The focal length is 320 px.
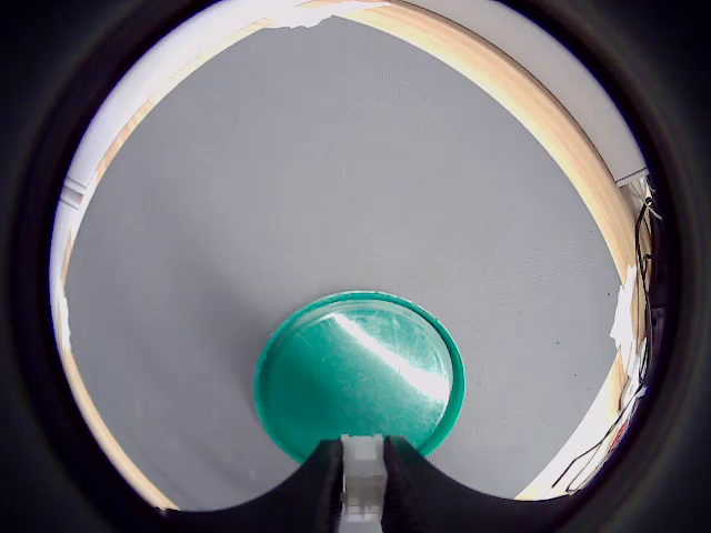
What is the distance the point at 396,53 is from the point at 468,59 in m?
0.058

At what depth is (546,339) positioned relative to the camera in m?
0.130

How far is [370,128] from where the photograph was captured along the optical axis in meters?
0.135

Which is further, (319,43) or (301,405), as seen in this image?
(319,43)

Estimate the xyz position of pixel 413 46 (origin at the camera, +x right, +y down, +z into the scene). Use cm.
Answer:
(3.8, -15.8, 14.6)

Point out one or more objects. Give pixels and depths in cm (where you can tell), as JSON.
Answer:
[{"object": "white terminal", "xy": [363, 458]}, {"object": "green lid", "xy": [358, 372], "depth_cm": 11.9}]

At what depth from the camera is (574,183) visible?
0.143 meters

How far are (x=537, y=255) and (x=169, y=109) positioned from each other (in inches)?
9.57

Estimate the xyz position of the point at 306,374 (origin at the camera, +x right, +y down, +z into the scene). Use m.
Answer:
(-0.021, 0.039, 0.118)

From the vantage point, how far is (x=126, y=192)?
0.405ft

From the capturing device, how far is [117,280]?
0.118 m

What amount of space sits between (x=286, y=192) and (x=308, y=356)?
0.069 m

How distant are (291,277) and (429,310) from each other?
57 mm

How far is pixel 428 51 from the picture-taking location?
146 millimetres

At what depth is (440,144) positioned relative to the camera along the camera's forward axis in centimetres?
13.6

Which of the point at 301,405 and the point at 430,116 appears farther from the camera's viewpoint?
the point at 430,116

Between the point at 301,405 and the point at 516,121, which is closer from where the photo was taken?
the point at 301,405

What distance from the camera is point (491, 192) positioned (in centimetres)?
13.5
